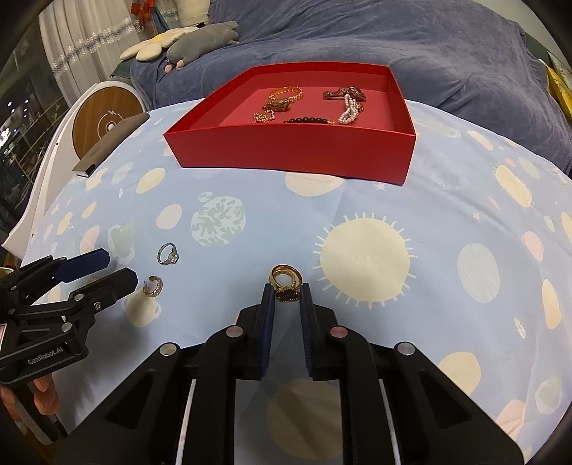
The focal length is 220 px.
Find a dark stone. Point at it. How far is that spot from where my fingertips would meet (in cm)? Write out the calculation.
Where the fingertips would meet: at (288, 293), depth ≈ 12.9 cm
Dark stone: at (285, 283), depth ≈ 13.7 cm
Forward = object depth - fingertip depth = 13.7 - 12.9 = 0.8 cm
Right of the fingertips ≈ -0.2 cm
Down from the fingertips ≈ -0.4 cm
Distance = √(forward² + right² + down²) = √(0.8² + (-0.2)² + (-0.4)²) = 0.9 cm
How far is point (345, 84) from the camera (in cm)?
29.7
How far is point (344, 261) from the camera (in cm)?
13.9
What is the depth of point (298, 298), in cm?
13.0
